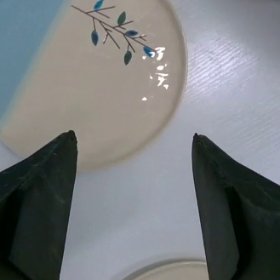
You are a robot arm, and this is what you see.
### How much more forward travel do the fingers need to be level with the blue plate located at (76, 59) in millimeters? Format: JSON
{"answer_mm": 155}

### Sideways distance, fingertips to the blue plate located at (76, 59) in millimeters? Format: JSON Use signs: + is left.
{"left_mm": 64}

